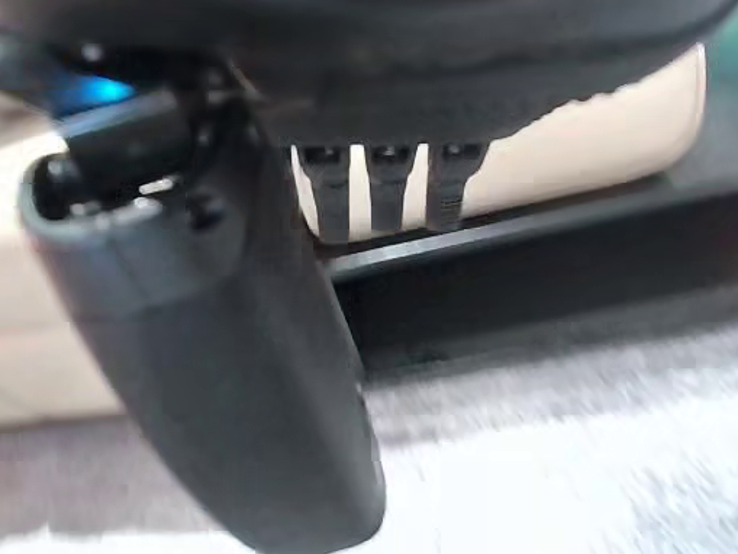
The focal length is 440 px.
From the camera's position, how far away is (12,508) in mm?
536

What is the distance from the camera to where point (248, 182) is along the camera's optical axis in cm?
5.4

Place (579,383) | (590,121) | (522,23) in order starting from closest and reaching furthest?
(522,23) < (590,121) < (579,383)

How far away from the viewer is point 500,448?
1.475 feet

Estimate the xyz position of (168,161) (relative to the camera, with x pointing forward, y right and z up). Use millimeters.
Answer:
(49, -23, 13)

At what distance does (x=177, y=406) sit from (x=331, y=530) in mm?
53

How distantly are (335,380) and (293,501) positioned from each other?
0.027 m

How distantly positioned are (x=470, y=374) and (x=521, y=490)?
0.128m

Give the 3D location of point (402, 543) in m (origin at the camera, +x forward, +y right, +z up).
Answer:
(0.412, 0.030, -0.245)

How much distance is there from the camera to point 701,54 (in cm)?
29.9

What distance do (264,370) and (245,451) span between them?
19mm

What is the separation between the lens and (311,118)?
0.200ft

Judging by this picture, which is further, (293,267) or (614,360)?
(614,360)

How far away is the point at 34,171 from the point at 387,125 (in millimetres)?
45

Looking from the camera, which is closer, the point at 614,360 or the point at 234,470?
the point at 234,470

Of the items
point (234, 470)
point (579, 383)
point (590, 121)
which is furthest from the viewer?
point (579, 383)

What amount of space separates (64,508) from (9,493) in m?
0.099

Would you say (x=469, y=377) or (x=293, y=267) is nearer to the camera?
(x=293, y=267)

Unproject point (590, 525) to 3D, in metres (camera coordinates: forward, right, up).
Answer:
(0.391, 0.189, -0.213)

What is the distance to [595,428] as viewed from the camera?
44.4 centimetres

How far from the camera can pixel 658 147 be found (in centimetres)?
33.0

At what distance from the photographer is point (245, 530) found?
3.50 inches

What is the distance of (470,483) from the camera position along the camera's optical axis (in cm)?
43.4
